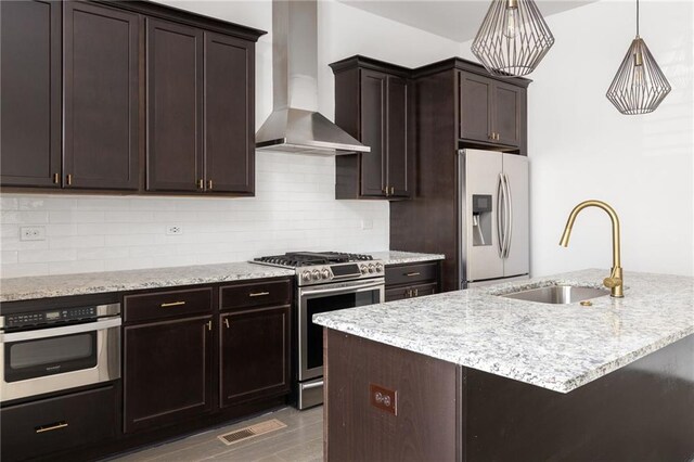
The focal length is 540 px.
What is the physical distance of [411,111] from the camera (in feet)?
16.0

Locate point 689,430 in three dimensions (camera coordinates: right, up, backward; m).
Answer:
(1.74, -1.01, -2.73)

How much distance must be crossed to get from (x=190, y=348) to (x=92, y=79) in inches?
65.0

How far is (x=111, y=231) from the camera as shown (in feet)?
11.4

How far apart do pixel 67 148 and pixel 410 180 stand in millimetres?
2885

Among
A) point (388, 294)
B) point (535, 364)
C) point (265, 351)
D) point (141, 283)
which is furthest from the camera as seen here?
point (388, 294)

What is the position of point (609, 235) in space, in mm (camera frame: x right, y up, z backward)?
(2277, -42, -4641)

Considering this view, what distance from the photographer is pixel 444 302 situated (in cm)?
233

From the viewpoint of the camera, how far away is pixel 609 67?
182 inches

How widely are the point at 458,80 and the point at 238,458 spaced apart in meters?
3.38

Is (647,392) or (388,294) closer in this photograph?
(647,392)

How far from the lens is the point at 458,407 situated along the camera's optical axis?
1529mm

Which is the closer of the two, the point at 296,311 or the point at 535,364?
the point at 535,364

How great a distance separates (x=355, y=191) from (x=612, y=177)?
222cm

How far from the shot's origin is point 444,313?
6.77 feet

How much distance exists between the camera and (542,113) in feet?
16.9

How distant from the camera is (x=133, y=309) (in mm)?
2945

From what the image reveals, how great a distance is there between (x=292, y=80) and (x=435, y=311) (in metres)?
2.56

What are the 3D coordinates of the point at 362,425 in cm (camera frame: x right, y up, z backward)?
(5, -66, -182)

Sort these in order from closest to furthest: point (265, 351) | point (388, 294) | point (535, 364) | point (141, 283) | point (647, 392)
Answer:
point (535, 364), point (647, 392), point (141, 283), point (265, 351), point (388, 294)

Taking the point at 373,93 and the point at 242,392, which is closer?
the point at 242,392

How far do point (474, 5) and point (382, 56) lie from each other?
94cm

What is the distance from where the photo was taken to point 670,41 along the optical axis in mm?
4270
